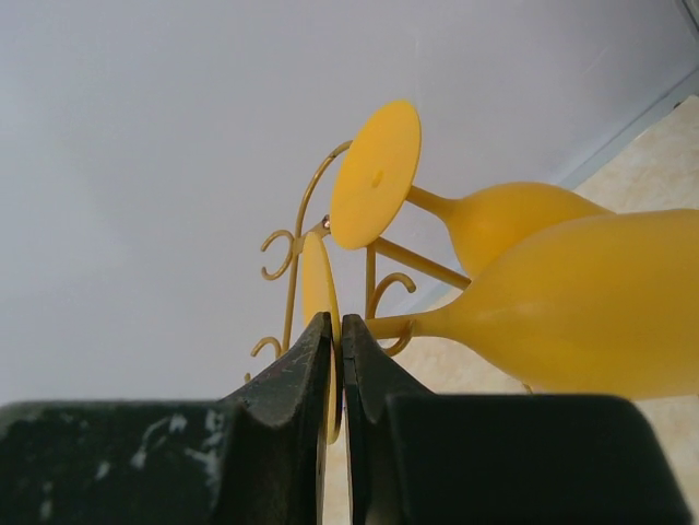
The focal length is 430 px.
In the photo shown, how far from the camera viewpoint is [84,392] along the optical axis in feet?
2.328

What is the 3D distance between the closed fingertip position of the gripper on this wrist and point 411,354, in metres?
0.502

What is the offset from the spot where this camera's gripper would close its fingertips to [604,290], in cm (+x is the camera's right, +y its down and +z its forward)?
(9.0, -1.2, -0.5)

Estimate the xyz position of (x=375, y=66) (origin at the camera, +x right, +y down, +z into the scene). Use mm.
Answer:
(24, -190, 404)

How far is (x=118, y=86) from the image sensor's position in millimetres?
382

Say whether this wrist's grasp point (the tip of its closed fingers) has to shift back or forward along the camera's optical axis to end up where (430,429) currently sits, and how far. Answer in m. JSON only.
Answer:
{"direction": "back", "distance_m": 0.116}

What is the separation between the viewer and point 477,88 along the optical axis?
1.434ft

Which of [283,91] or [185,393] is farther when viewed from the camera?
[185,393]

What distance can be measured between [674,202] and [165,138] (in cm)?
50.7

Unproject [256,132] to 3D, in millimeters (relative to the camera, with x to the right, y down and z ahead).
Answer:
(-95, -135, 434)

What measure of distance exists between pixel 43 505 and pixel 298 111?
0.431 metres

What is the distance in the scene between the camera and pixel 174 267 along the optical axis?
545 millimetres

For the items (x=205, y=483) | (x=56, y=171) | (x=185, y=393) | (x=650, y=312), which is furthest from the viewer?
(x=185, y=393)

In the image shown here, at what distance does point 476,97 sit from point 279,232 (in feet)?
0.894

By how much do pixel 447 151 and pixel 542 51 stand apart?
0.434 feet

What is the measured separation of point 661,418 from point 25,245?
0.671 meters

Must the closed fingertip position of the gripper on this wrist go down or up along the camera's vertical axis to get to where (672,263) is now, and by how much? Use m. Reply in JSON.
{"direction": "up", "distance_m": 0.021}

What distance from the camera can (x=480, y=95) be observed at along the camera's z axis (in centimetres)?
44.3

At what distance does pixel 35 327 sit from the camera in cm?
58.2

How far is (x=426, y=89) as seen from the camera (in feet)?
1.409

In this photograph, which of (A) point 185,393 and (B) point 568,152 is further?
(A) point 185,393

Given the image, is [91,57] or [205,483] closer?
[205,483]

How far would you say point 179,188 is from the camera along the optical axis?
18.33 inches

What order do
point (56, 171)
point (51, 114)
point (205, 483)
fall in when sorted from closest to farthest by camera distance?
point (205, 483) < point (51, 114) < point (56, 171)

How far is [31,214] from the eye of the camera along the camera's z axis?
0.459m

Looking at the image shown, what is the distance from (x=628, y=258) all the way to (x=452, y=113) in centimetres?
34.7

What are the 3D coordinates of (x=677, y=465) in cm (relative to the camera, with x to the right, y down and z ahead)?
(26.9, 16.3, 34.7)
